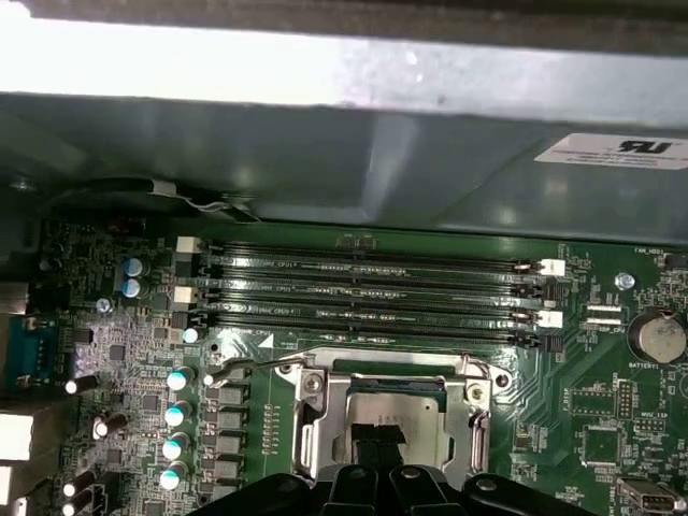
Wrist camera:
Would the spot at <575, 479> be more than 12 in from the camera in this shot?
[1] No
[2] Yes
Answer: 1
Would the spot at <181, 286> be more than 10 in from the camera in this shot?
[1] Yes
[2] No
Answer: 2
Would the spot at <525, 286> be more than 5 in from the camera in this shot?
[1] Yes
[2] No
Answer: 1
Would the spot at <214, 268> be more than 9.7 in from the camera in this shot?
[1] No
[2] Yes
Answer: 1
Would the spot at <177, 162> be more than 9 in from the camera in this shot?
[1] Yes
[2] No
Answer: 2
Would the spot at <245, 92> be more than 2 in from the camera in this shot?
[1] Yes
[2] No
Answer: 2
